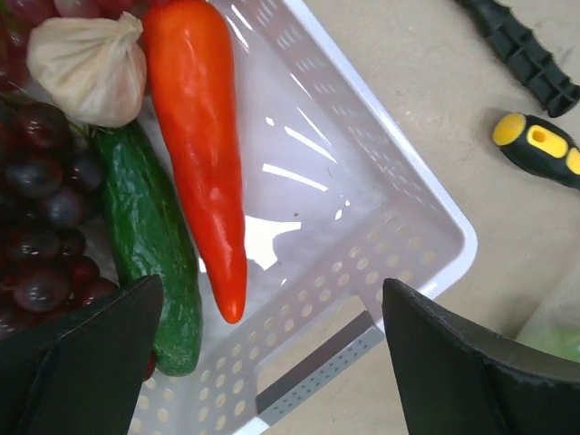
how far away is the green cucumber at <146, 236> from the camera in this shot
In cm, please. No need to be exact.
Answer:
The depth is 21 centimeters.
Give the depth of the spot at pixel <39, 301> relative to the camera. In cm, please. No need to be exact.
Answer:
17 centimeters from the camera.
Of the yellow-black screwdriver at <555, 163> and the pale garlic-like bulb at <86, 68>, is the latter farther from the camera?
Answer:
nope
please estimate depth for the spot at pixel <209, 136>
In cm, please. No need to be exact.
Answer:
About 20 centimeters.
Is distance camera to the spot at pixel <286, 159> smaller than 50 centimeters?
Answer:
yep
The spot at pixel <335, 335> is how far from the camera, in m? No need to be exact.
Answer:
Around 0.21 meters.
